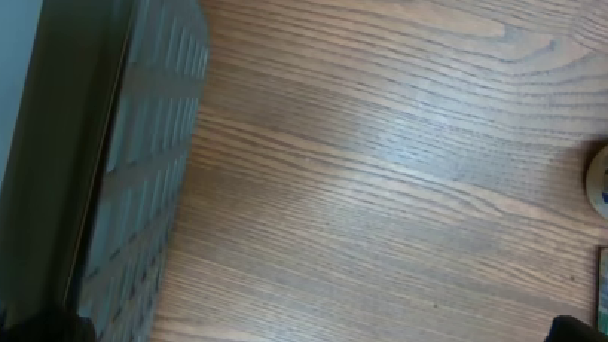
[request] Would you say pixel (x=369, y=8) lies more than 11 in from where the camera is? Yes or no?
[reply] Yes
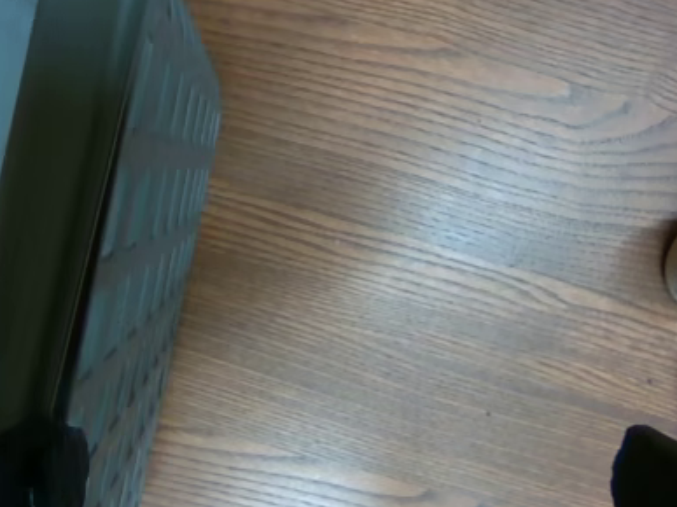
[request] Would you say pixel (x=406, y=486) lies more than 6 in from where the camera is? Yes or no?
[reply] Yes
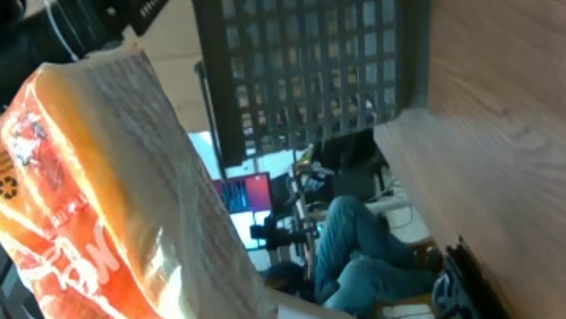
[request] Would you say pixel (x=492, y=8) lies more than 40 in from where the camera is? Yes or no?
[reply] No
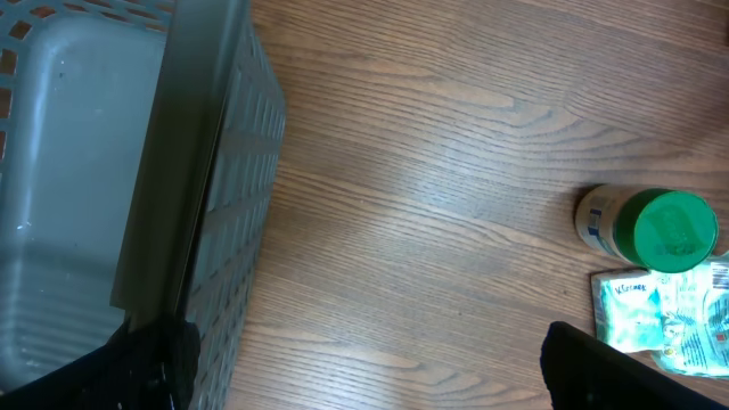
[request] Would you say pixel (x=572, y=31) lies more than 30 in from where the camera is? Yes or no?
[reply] No
